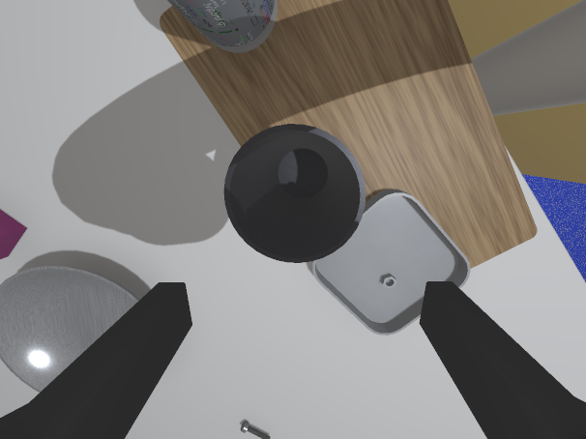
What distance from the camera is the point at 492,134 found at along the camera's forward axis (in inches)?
8.29

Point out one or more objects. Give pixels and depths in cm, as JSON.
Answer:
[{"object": "cup", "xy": [294, 192], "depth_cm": 23.8}, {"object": "tray", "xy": [395, 253], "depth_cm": 24.9}, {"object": "bowl", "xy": [52, 318], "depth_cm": 30.3}, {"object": "nut", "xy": [386, 278], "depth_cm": 25.1}, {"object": "bolt", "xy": [253, 431], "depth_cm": 33.6}]

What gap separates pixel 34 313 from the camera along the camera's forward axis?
29.3cm

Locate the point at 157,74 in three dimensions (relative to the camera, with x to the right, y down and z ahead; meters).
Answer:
(-0.116, -0.125, 0.222)

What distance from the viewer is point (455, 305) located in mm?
68

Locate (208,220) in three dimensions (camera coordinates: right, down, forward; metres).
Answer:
(-0.084, 0.001, 0.259)

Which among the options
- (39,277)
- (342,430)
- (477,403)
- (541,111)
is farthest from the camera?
(541,111)

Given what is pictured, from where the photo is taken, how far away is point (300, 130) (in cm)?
12.1

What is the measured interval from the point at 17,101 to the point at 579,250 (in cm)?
186.3

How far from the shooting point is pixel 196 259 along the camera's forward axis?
27.4 centimetres

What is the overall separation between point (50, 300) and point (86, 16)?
28.1 cm

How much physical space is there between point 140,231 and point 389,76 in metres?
0.28

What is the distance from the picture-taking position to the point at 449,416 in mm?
315

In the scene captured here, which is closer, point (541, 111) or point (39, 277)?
point (39, 277)

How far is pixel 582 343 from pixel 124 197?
1.736ft

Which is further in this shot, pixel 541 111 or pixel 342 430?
pixel 541 111

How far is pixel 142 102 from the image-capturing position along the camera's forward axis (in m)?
0.23

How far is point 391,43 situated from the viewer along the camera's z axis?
0.20 m
